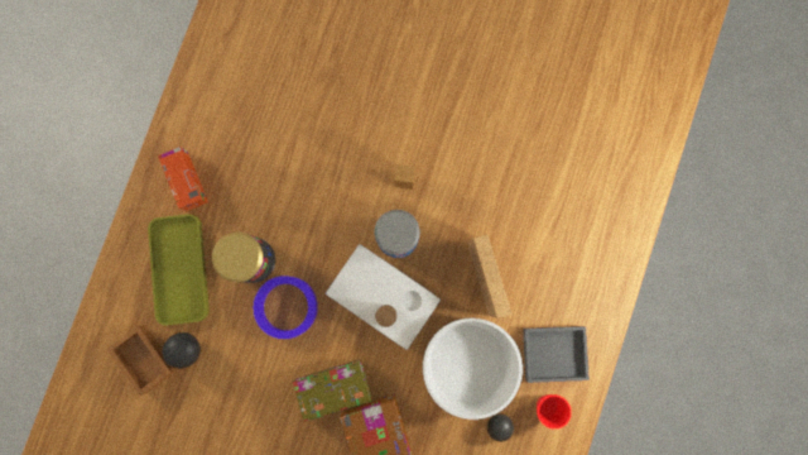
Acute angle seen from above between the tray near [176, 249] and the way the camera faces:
7°
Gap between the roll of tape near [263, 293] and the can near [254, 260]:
0.3 inches
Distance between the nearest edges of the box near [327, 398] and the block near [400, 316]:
2.2 inches
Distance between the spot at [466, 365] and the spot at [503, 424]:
4.1 inches
